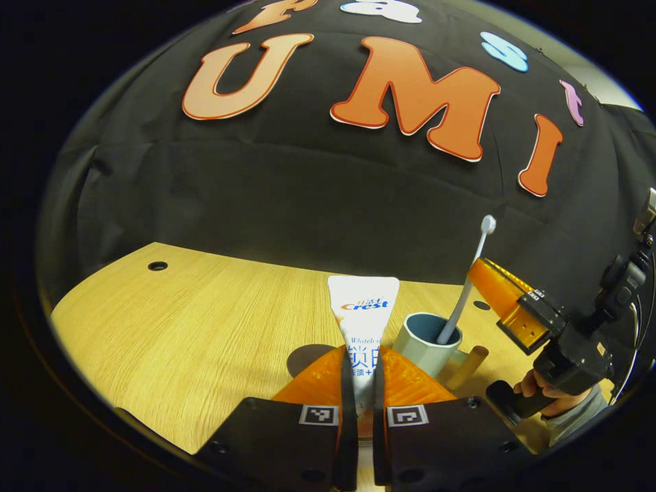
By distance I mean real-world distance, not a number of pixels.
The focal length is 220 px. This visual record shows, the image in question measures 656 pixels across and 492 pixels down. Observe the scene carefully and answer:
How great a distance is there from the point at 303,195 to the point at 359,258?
239 mm

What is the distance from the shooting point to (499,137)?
1.247 ft

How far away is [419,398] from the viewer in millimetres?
61

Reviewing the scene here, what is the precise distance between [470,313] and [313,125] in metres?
0.65

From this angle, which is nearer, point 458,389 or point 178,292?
point 458,389

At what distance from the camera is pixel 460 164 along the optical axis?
43.3 centimetres

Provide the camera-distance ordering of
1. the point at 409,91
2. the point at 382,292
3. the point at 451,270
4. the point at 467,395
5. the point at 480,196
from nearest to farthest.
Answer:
the point at 382,292
the point at 467,395
the point at 409,91
the point at 480,196
the point at 451,270

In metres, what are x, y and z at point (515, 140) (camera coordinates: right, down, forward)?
(0.504, -0.356, 0.373)

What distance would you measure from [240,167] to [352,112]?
276 millimetres

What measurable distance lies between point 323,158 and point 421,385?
46.4 cm

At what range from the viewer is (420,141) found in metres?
0.41

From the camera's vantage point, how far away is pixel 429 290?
0.59 meters

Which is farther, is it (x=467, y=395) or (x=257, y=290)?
(x=257, y=290)

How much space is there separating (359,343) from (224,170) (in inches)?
19.37

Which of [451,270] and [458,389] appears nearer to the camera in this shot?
[458,389]

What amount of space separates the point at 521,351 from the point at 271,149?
0.78 meters

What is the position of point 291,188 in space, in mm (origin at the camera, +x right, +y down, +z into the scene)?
(-85, -146, 471)

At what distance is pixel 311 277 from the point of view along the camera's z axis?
583 millimetres

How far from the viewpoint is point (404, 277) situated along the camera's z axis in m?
0.61

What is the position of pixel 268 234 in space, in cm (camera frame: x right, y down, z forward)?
(-14.9, -3.2, 53.3)

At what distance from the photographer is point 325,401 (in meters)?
0.07

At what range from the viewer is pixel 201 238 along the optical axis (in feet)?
1.74

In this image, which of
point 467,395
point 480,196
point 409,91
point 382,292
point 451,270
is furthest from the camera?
point 451,270
